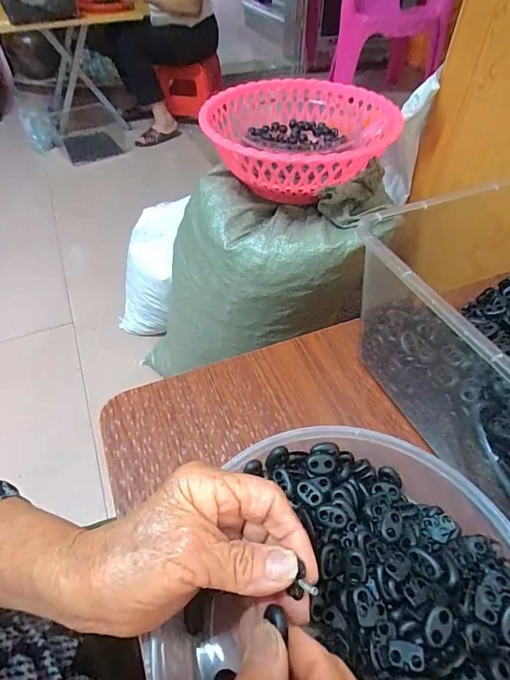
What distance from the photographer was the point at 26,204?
1.664m

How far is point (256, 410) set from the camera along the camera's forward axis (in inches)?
14.14

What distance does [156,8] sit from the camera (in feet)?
5.862

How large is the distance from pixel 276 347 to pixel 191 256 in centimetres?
33.7

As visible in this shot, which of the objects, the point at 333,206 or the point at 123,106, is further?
the point at 123,106

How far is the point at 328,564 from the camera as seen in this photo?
9.83 inches

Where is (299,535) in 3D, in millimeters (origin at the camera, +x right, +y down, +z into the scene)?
(23, 100, 204)

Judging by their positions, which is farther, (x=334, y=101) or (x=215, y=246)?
(x=334, y=101)

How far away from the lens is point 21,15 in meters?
1.561

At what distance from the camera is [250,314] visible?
25.48 inches

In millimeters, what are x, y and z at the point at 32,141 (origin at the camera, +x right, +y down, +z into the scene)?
(-1049, -935, 1876)

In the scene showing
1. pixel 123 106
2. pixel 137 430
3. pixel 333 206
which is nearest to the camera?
pixel 137 430

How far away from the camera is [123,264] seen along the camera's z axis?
1.283 m

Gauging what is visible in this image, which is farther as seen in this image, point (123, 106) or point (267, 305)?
point (123, 106)

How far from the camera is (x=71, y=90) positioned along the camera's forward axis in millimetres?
2143

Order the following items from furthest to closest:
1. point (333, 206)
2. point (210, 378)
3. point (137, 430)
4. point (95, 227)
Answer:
point (95, 227), point (333, 206), point (210, 378), point (137, 430)

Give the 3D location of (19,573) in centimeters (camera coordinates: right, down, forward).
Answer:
(-12.0, 11.9, 20.3)

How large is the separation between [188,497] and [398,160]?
2.287 feet

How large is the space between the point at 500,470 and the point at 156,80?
2.262 m

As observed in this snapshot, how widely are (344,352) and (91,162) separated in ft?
6.134

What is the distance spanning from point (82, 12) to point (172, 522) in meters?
2.118

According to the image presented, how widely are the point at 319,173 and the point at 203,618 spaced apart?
52.1 centimetres

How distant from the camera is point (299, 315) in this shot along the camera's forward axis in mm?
656
